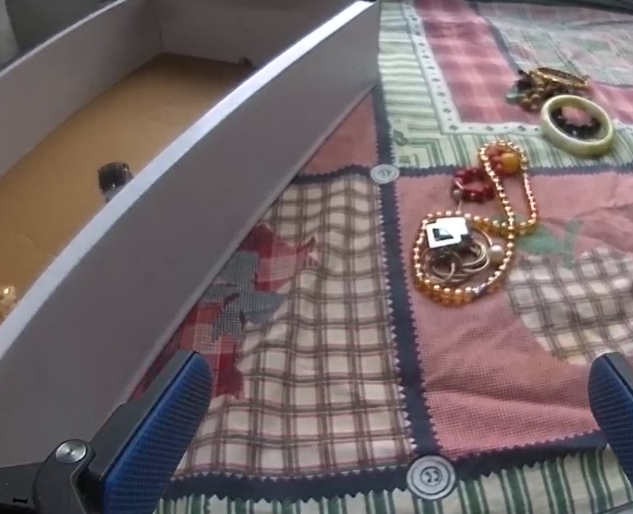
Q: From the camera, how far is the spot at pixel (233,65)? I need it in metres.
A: about 0.499 m
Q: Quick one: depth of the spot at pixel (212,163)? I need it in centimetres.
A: about 25.8 cm
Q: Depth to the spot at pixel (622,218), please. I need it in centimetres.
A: about 30.3 cm
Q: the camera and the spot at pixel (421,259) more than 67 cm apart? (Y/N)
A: N
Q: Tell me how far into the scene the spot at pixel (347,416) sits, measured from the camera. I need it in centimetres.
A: about 23.1 cm
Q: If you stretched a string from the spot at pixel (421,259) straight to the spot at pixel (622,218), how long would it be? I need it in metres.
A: about 0.176 m
